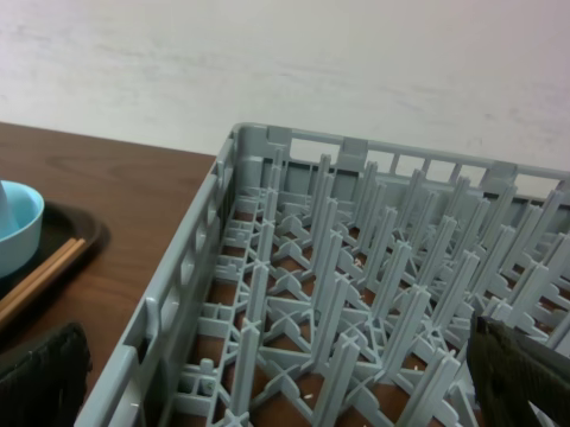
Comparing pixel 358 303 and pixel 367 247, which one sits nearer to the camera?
pixel 358 303

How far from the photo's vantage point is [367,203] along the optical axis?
47.2cm

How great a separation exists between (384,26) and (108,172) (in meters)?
0.418

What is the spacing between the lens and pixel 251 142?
47.3 cm

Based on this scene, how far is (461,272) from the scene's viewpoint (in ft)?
1.010

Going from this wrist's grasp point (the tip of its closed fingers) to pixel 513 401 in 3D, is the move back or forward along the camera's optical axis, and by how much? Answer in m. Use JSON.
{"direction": "back", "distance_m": 0.019}

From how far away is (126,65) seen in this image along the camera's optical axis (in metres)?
0.559

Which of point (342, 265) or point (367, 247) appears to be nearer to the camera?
point (342, 265)

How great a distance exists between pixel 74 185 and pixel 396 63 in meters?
0.455

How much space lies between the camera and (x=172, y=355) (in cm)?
23.6

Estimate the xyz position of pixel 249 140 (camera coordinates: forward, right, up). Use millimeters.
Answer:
(470, -43, 89)

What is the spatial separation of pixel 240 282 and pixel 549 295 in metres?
0.318

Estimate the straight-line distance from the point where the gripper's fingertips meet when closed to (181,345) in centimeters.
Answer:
17.9

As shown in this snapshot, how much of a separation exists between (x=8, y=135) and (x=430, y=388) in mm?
655

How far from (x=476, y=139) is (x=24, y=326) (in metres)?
0.591

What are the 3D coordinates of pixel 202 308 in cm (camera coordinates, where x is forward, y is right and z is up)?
(30.8, -6.7, -7.7)

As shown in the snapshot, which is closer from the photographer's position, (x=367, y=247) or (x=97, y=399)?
(x=97, y=399)

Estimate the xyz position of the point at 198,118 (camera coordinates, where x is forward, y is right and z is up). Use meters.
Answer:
(0.589, -0.133, 0.148)

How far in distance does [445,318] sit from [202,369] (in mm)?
203

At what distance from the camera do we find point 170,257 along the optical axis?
22.7 centimetres

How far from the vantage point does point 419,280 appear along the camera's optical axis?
1.251ft

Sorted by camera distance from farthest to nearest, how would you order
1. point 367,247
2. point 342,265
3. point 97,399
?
point 367,247
point 342,265
point 97,399

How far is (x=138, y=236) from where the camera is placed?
40.5 cm

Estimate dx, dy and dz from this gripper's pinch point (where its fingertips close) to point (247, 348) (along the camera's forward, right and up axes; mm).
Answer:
(121, -17, -41)

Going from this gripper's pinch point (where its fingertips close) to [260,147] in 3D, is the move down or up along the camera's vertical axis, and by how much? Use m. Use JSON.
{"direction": "up", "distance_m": 0.117}

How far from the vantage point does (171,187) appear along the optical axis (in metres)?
0.508

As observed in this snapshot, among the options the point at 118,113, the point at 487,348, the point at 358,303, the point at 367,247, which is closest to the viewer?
the point at 487,348
